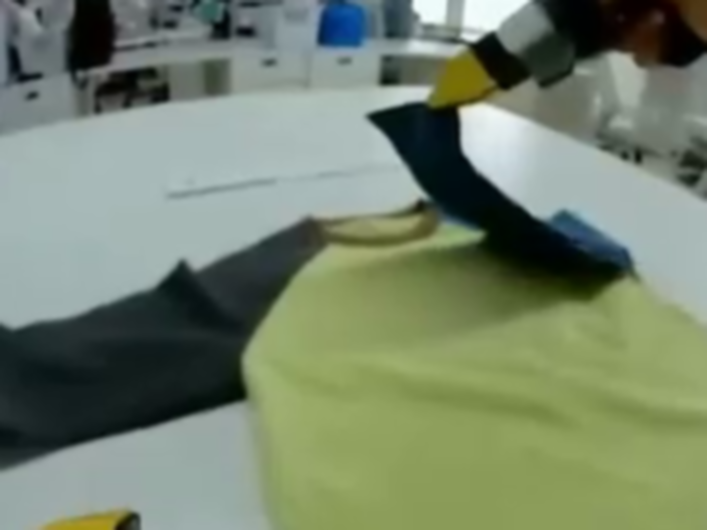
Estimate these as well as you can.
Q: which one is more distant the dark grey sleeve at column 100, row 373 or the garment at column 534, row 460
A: dark grey sleeve
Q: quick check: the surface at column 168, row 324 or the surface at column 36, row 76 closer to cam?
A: surface at column 168, row 324
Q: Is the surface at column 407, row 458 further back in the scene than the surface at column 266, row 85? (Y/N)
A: N
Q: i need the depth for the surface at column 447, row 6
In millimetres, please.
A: 5471
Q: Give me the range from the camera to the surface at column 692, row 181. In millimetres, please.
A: 2158
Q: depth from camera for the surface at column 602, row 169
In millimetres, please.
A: 697
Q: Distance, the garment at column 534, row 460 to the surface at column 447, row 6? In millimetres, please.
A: 6274
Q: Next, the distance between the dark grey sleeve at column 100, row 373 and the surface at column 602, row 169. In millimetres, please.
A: 718
